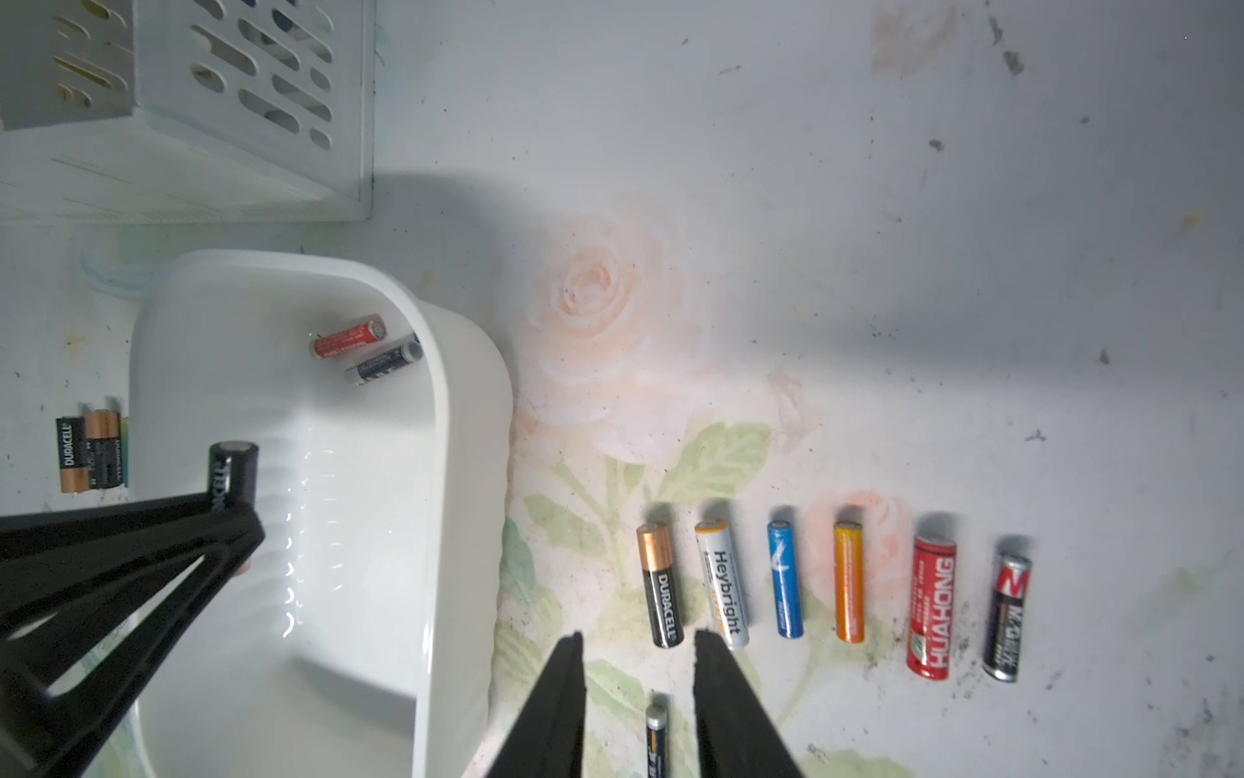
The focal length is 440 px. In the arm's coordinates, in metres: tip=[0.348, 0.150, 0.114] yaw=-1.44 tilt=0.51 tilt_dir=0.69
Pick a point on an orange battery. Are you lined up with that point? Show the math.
Orange battery: pixel (849, 536)
Spot straight below the gripper: (692, 513)
Offset right in the image ≈ 0.062 m
Offset up in the image ≈ 0.000 m
Image right, in the arm's axes = (cos(yaw), sin(yaw)) = (cos(-1.44), sin(-1.44)) = (0.130, -0.991)
Image up, in the arm's axes = (-sin(yaw), cos(yaw)) = (0.991, 0.130)
Move = offset right * image right + offset up * image up = 0.062 * (0.130, -0.991) + 0.000 * (0.991, 0.130) = (0.008, -0.061) m
Goal = tip + move = (0.348, 0.150) + (0.008, -0.061) = (0.356, 0.089) m
Length of the move = sqrt(0.008^2 + (-0.061)^2) = 0.062 m
Lined up (within 0.02 m)? 0.062 >= 0.02, so no
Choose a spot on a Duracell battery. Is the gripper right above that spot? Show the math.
Duracell battery: pixel (654, 533)
Spot straight below the gripper: (692, 513)
Offset right in the image ≈ -0.015 m
Offset up in the image ≈ -0.006 m
Image right, in the arm's axes = (cos(yaw), sin(yaw)) = (cos(-1.44), sin(-1.44)) = (0.130, -0.991)
Image up, in the arm's axes = (-sin(yaw), cos(yaw)) = (0.991, 0.130)
Move = offset right * image right + offset up * image up = -0.015 * (0.130, -0.991) + (-0.006) * (0.991, 0.130) = (-0.008, 0.014) m
Goal = tip + move = (0.348, 0.150) + (-0.008, 0.014) = (0.340, 0.164) m
Length of the move = sqrt((-0.008)^2 + 0.014^2) = 0.016 m
Lined up (within 0.02 m)? 0.016 < 0.02, so yes
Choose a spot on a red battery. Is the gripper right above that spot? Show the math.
Red battery: pixel (935, 552)
Spot straight below the gripper: (692, 513)
Offset right in the image ≈ 0.089 m
Offset up in the image ≈ -0.003 m
Image right, in the arm's axes = (cos(yaw), sin(yaw)) = (cos(-1.44), sin(-1.44)) = (0.130, -0.991)
Image up, in the arm's axes = (-sin(yaw), cos(yaw)) = (0.991, 0.130)
Move = offset right * image right + offset up * image up = 0.089 * (0.130, -0.991) + (-0.003) * (0.991, 0.130) = (0.009, -0.089) m
Goal = tip + move = (0.348, 0.150) + (0.009, -0.089) = (0.357, 0.061) m
Length of the move = sqrt(0.009^2 + (-0.089)^2) = 0.089 m
Lined up (within 0.02 m)? 0.089 >= 0.02, so no
